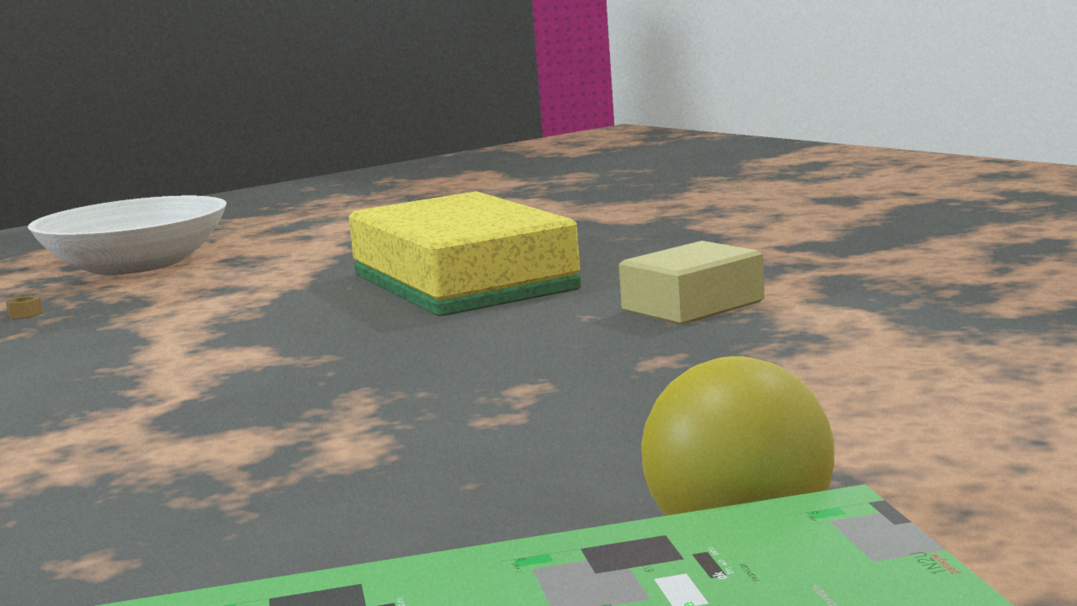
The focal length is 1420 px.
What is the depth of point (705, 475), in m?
0.299
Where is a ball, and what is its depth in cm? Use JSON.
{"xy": [735, 438], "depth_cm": 29.8}
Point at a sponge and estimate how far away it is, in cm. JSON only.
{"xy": [465, 252], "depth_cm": 54.2}
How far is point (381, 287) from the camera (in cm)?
59.9
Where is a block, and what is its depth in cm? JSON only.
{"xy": [692, 281], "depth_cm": 50.3}
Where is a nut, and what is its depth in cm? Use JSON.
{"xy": [23, 306], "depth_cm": 59.4}
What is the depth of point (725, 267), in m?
0.512
